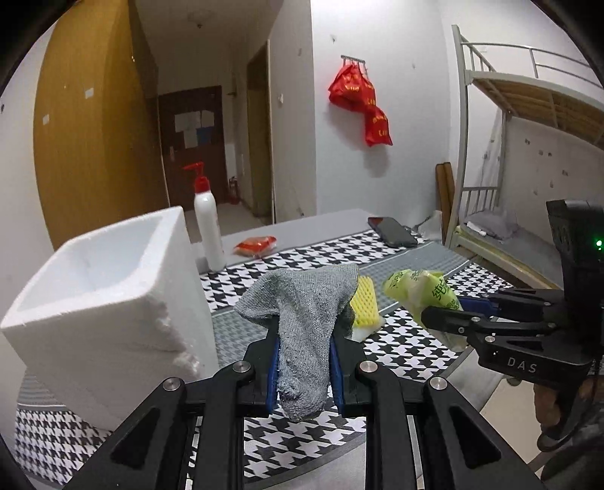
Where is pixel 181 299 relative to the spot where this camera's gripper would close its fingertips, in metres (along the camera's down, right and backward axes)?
(-0.008, -0.089, -0.021)

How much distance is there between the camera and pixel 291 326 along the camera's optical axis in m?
0.098

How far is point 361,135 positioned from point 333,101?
0.338 meters

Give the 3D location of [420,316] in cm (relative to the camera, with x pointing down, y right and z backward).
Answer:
(4.4, 9.6, -17.1)

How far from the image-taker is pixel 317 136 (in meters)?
1.278

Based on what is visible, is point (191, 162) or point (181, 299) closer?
point (181, 299)

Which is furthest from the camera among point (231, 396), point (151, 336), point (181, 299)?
point (181, 299)

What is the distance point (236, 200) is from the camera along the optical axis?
357.0cm

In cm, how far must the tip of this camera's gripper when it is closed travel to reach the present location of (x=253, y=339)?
16.9

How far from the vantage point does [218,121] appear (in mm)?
3048

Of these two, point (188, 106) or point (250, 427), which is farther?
point (188, 106)

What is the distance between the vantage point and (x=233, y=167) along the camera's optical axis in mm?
3520

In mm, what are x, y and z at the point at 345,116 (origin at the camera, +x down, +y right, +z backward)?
(-955, 275, -1284)

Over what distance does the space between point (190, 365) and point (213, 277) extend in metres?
0.283

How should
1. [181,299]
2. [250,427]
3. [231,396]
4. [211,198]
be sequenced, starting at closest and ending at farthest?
[231,396], [181,299], [250,427], [211,198]

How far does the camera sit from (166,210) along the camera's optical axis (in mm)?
224

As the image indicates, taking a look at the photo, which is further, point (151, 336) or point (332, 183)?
point (332, 183)

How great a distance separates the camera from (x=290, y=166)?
1690 millimetres

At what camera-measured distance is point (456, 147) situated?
1791mm

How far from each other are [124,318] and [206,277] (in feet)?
1.035

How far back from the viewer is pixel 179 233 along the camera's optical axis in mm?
194

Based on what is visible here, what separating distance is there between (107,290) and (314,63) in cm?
155.3

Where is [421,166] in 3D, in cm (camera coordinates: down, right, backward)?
(-86.3, 105.3, -177.1)

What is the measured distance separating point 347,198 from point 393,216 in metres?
0.544

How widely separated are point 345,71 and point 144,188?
1.989 m

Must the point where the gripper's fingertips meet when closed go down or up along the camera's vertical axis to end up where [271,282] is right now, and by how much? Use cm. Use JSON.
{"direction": "up", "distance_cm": 2.5}

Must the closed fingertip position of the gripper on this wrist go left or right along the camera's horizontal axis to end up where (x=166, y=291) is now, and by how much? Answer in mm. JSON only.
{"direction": "left", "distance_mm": 81}
